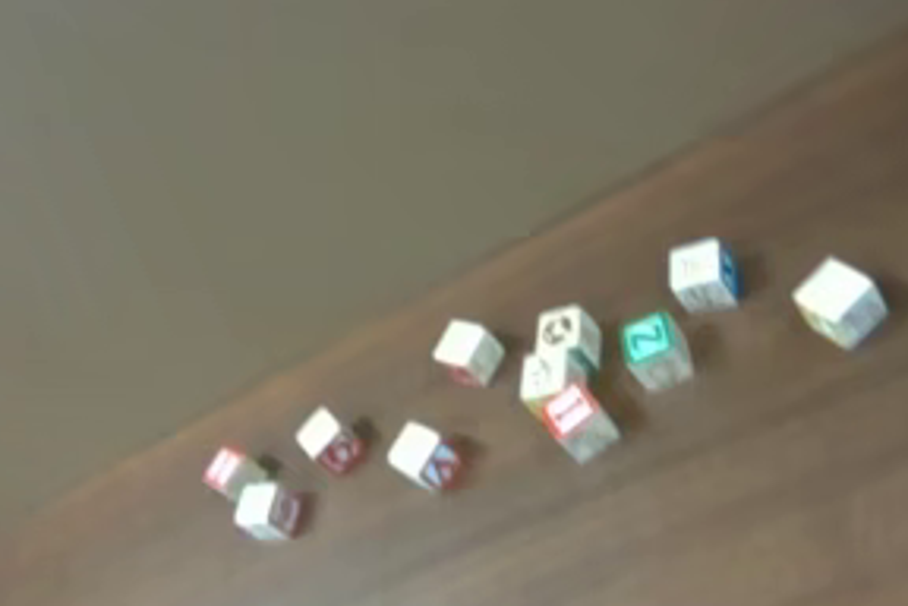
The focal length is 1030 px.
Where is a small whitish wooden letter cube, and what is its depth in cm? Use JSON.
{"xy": [840, 298], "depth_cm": 54.4}
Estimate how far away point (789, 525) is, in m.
0.516
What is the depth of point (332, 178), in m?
0.710
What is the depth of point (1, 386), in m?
0.828
